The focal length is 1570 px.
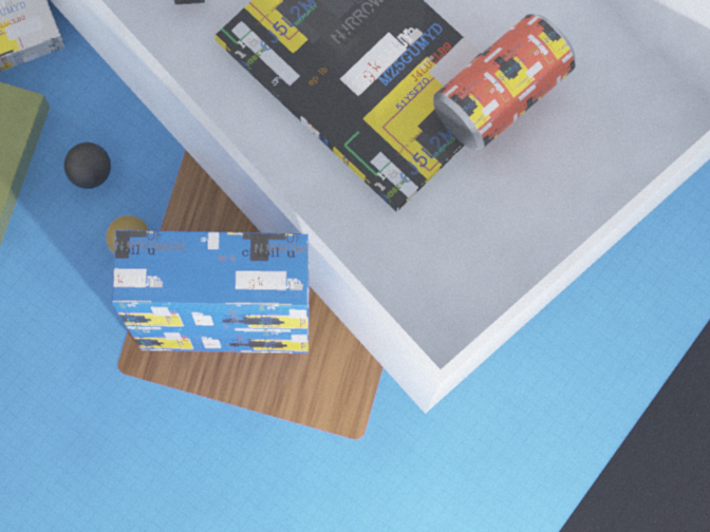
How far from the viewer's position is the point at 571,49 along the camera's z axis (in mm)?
1410

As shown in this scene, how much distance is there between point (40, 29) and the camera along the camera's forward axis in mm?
1450

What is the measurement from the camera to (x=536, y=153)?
1.464 meters

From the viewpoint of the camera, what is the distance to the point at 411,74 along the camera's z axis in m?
1.462

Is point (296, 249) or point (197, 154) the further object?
point (197, 154)

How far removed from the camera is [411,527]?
138.7 centimetres

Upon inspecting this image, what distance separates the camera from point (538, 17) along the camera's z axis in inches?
55.66

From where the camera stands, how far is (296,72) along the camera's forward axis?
1.460 metres

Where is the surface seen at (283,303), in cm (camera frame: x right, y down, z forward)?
(-5.5, 2.9, 121.0)

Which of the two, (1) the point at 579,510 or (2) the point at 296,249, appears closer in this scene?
(2) the point at 296,249

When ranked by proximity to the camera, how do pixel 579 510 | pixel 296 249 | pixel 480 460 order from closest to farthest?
pixel 296 249
pixel 480 460
pixel 579 510

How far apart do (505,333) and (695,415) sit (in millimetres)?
1037

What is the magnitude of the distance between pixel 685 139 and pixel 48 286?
0.603 meters

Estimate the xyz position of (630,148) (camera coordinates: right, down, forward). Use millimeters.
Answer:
(255, -109, 1467)

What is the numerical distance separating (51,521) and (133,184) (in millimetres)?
316

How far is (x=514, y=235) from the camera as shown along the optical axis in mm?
1446

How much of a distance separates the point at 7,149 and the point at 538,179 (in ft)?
1.593
